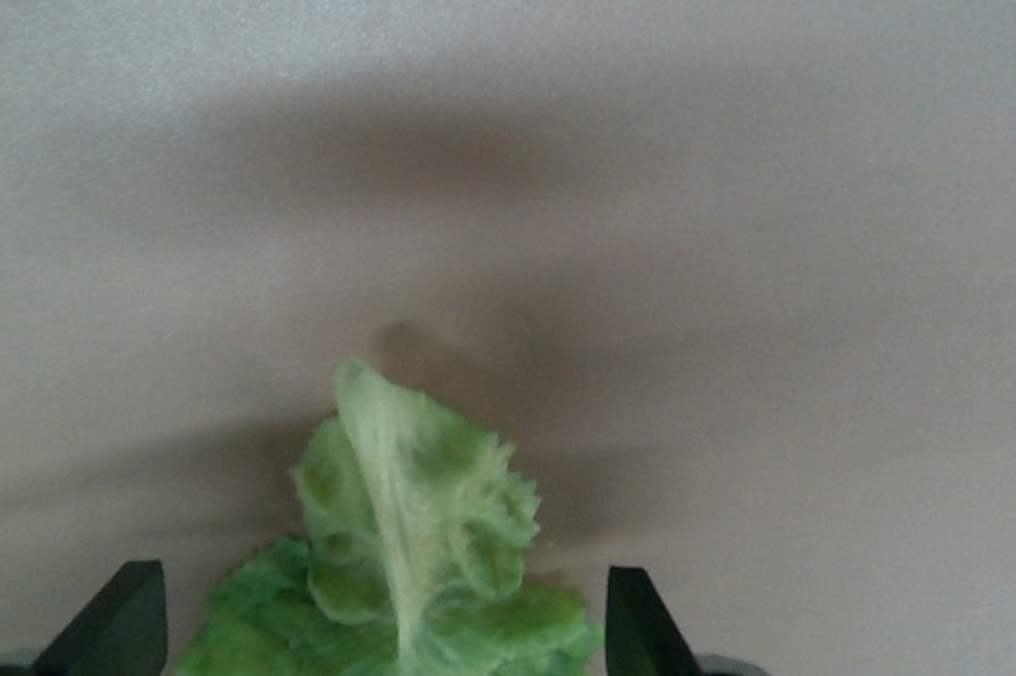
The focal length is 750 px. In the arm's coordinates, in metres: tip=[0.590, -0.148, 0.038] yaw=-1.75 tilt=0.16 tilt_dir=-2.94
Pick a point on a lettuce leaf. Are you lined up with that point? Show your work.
Lettuce leaf: pixel (387, 642)
Going straight down, the gripper lands at: (391, 548)
Error right in the image ~ -0.002 m
Error up in the image ~ -0.038 m
Image right, in the arm's axes = (cos(yaw), sin(yaw)) = (cos(-1.75), sin(-1.75)) = (-0.178, -0.984)
Image up, in the arm's axes = (-sin(yaw), cos(yaw)) = (0.984, -0.178)
Move = error right * image right + error up * image up = -0.002 * (-0.178, -0.984) + (-0.038) * (0.984, -0.178) = (-0.037, 0.009) m
Target = tip + move = (0.590, -0.148) + (-0.037, 0.009) = (0.553, -0.139) m
Distance to move = sqrt((-0.037)**2 + 0.009**2) = 0.038 m
Lined up (within 0.02 m)? 0.038 >= 0.02, so no
